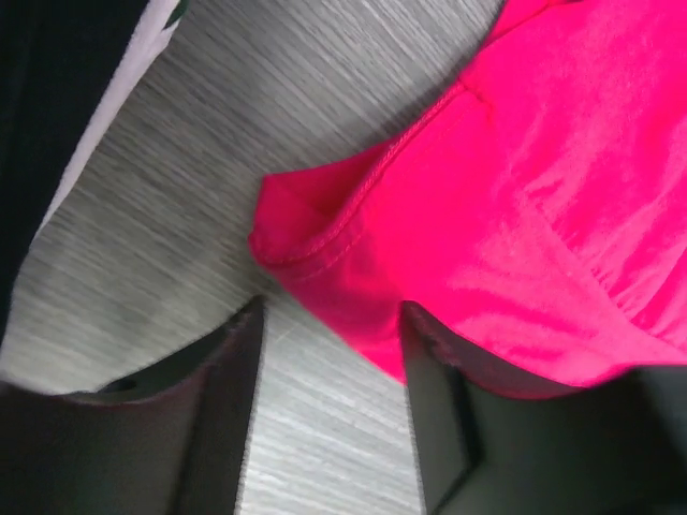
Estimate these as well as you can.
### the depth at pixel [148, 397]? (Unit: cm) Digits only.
6.7

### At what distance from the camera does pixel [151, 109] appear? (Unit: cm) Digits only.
12.6

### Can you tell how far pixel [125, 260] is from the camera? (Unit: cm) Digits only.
13.4

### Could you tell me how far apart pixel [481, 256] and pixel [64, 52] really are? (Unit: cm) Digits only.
14.1

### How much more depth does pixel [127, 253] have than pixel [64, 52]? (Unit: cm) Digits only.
7.3

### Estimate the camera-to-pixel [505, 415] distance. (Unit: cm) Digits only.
6.0

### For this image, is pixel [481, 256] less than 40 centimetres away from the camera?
yes

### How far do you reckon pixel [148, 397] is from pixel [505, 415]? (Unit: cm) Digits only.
5.5

